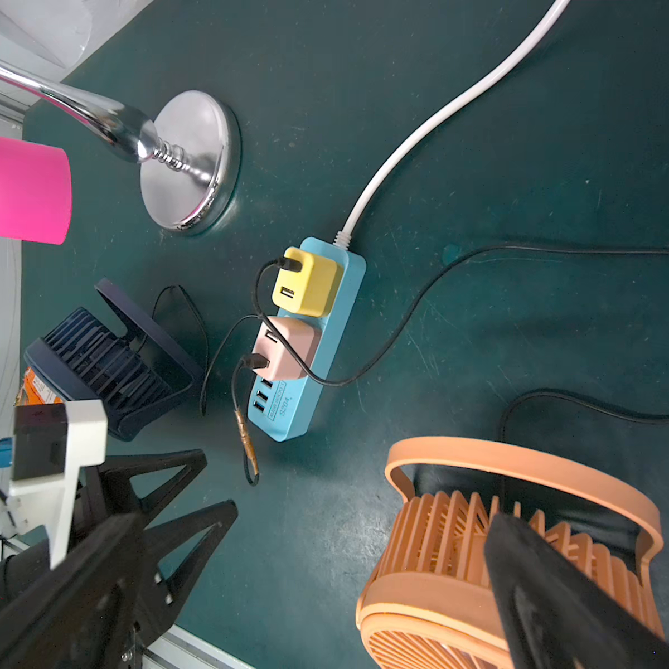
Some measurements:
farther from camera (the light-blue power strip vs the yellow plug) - the light-blue power strip
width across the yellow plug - 5 cm
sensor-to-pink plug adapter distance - 29 cm
